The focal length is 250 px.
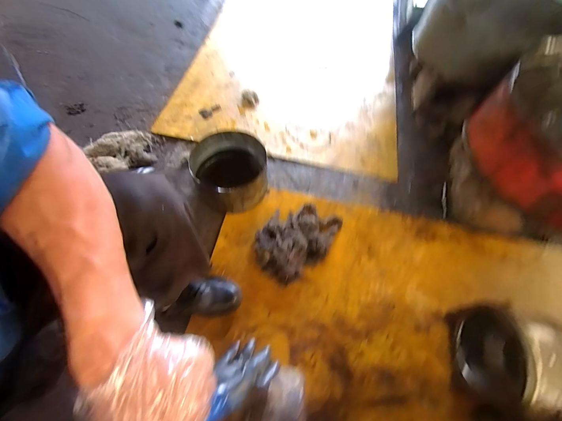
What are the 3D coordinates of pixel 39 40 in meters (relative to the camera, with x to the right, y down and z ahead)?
(-1.001, -0.703, 1.020)

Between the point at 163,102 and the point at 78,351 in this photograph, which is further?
the point at 163,102

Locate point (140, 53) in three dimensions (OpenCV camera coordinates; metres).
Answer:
(-0.632, -0.709, 1.108)

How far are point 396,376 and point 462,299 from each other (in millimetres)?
324

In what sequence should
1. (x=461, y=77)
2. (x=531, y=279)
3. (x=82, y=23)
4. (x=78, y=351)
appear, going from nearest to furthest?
(x=78, y=351) → (x=531, y=279) → (x=461, y=77) → (x=82, y=23)

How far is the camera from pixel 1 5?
3.310ft

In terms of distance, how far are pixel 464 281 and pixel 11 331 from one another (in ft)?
3.38

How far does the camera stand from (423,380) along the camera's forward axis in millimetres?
671

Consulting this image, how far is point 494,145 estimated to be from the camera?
697 millimetres

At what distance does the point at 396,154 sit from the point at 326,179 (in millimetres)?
326

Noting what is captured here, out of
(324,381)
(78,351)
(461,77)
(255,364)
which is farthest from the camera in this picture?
(461,77)

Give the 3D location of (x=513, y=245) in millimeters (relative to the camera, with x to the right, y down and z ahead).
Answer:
(812, 124, 860)

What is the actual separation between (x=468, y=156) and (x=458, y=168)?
5.0 centimetres

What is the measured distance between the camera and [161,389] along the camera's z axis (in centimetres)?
22.1

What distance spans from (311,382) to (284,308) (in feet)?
0.64

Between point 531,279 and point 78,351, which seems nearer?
point 78,351

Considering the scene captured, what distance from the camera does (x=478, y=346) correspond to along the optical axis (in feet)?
2.12

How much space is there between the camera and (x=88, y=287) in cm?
22.1

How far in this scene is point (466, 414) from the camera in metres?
0.63

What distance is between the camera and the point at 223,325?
27.24 inches

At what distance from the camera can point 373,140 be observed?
102.1cm

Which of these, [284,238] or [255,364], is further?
[284,238]

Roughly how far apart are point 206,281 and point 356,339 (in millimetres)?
466
